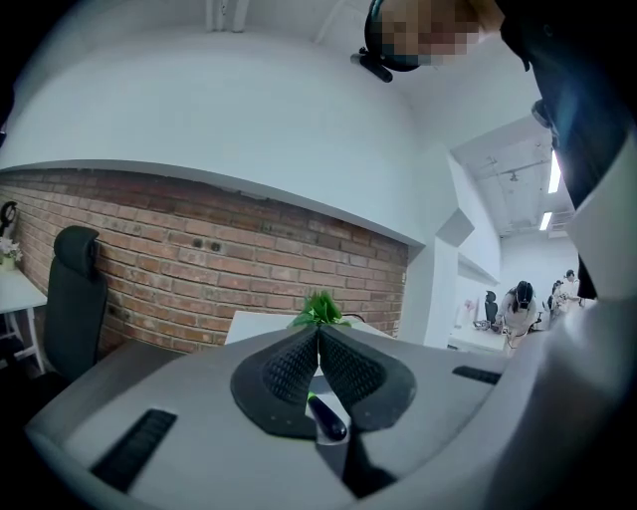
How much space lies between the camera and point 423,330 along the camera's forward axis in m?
0.706

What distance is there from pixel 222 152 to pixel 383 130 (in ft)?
3.072

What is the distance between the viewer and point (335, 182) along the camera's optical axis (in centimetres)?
56.3

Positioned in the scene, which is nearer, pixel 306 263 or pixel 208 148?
pixel 208 148

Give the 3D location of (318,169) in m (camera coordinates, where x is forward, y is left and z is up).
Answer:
(0.536, 0.002, 0.323)

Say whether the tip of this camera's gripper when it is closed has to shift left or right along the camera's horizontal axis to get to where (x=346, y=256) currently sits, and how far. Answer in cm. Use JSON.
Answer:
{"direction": "right", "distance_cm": 12.9}

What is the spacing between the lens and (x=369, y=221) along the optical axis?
2.076 ft

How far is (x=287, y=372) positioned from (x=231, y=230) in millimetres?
566

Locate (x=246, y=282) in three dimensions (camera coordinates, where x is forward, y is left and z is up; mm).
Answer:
(527, 271, -109)

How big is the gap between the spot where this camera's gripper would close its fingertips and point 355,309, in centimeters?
67.8

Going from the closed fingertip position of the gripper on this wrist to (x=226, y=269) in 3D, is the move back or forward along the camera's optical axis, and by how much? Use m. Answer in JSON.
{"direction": "forward", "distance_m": 0.392}

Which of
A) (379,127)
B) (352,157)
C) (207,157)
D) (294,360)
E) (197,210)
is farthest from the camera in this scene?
(379,127)

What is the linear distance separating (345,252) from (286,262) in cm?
29.3

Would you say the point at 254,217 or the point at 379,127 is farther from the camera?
the point at 379,127

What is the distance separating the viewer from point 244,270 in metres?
0.528

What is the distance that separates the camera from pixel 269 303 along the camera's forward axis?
555 millimetres

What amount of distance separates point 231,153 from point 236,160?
35 millimetres

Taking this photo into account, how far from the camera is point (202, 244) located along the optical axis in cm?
47.1

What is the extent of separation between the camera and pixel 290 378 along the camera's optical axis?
2.79 inches

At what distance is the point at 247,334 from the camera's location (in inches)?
11.23

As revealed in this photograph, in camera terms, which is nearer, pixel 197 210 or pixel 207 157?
pixel 207 157

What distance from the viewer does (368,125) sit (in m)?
0.704

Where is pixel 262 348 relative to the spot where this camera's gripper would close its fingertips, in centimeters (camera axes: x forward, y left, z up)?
(-3.8, 3.9, 0.1)

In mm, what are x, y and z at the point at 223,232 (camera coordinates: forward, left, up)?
(505, 356, 78)

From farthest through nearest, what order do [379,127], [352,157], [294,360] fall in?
[379,127] > [352,157] > [294,360]

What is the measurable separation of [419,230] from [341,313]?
652mm

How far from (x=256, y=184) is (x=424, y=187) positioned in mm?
1026
